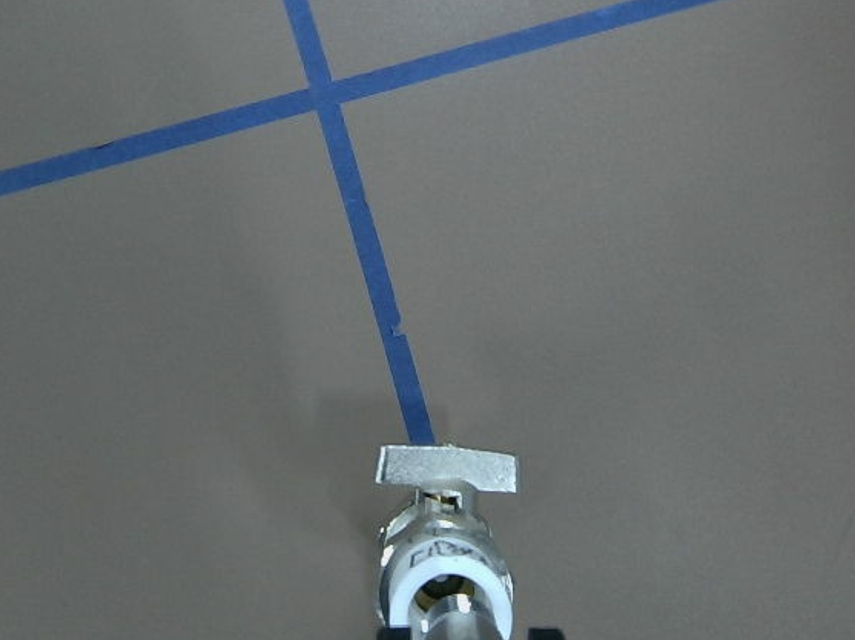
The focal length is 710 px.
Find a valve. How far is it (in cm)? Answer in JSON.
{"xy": [444, 550], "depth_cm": 20.4}
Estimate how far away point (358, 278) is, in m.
0.291
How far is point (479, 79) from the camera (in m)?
0.299
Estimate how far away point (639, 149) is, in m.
0.299
